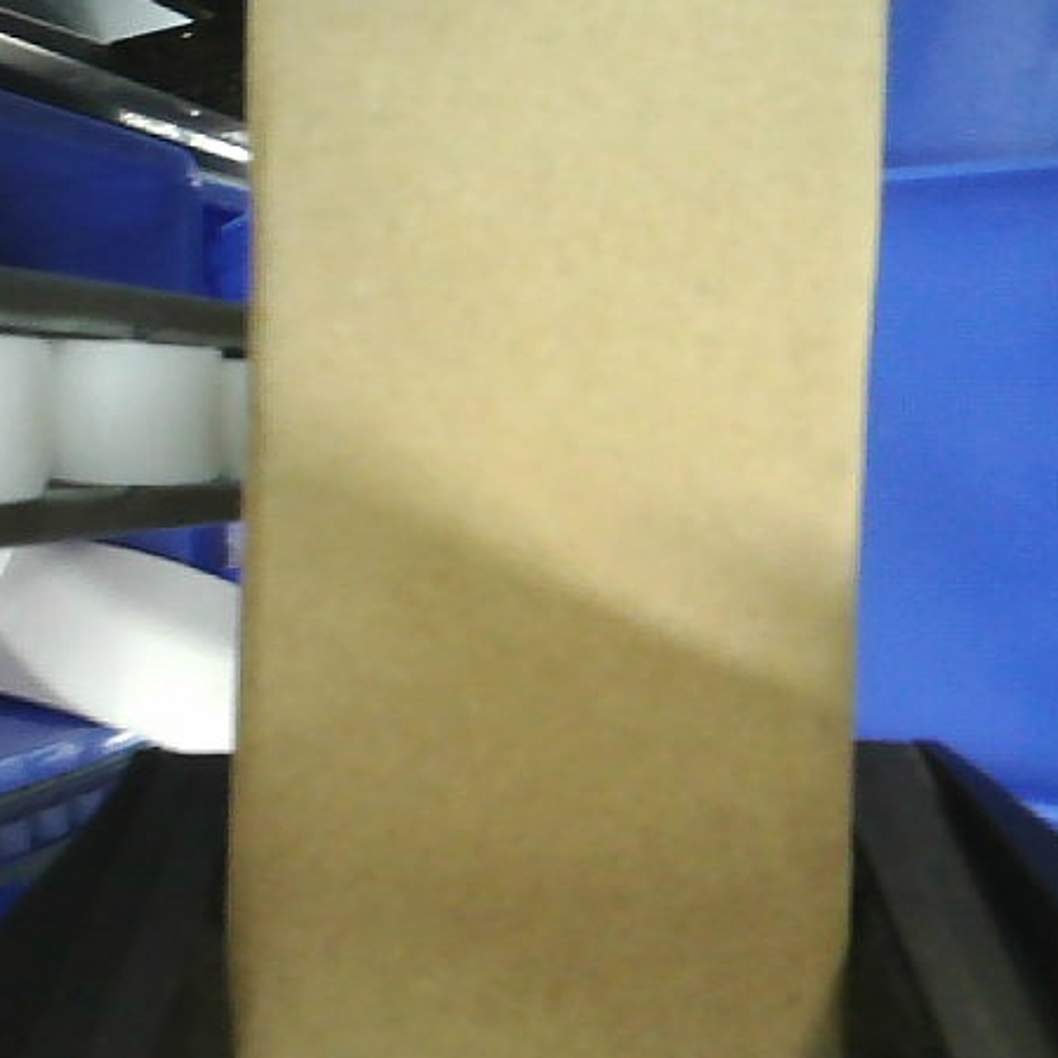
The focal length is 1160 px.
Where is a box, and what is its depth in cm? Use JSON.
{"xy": [559, 524], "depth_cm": 8.6}
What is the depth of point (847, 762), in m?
0.087
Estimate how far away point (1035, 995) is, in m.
0.075
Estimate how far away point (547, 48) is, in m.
0.085
